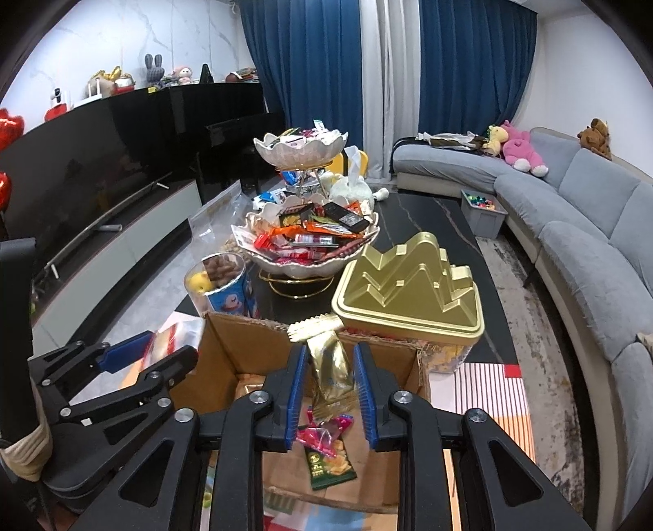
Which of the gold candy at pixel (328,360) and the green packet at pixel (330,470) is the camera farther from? The green packet.
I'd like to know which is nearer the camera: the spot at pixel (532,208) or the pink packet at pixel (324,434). The pink packet at pixel (324,434).
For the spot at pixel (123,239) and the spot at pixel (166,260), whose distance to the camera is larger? The spot at pixel (166,260).
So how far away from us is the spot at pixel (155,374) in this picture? Roughly 10.7 centimetres.
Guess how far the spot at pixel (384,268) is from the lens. Roughly 30.3 centimetres.
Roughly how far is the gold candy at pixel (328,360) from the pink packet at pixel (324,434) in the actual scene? Roughly 17.6 centimetres.
